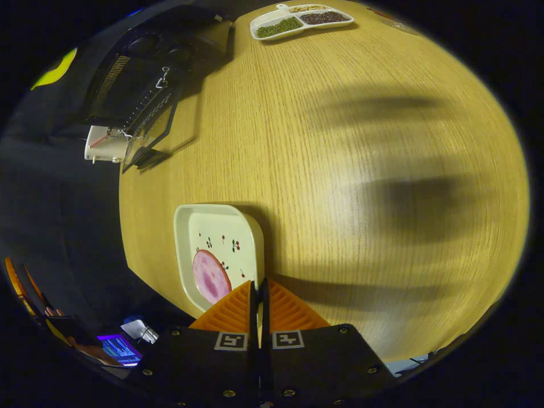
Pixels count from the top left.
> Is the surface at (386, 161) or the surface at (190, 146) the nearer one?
The surface at (386, 161) is nearer.
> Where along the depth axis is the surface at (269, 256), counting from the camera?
Around 6.4 in.
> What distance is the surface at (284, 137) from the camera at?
About 5.9 in from the camera.
